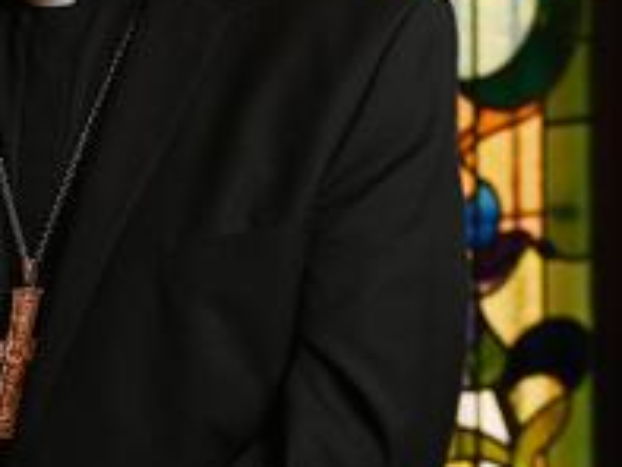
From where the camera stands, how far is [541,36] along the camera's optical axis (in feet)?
16.2

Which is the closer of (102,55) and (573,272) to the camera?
(102,55)

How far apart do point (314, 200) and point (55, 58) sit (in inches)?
12.8

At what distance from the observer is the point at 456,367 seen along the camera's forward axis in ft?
7.38

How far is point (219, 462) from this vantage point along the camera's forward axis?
7.16 ft

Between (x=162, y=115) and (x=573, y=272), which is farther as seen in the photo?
(x=573, y=272)

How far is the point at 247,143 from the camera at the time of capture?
2.20 meters

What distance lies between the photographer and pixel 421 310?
218 cm

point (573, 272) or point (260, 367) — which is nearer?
point (260, 367)

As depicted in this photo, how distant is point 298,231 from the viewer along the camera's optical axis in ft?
7.08

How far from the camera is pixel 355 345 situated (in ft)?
7.01

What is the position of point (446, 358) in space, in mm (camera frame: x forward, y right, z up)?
(2216, 114, -106)

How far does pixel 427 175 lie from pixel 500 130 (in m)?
2.74

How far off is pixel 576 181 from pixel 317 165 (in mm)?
2890

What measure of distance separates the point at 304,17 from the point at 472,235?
8.85 ft

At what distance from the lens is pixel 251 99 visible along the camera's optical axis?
2.22 m

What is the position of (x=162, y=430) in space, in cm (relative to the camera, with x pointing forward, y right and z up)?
(216, -12, -17)

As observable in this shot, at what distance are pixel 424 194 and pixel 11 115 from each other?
1.34ft

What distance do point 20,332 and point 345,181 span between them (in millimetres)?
313

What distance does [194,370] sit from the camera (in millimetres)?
2161

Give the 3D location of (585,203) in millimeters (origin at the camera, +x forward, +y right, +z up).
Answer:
(5027, 525, 59)
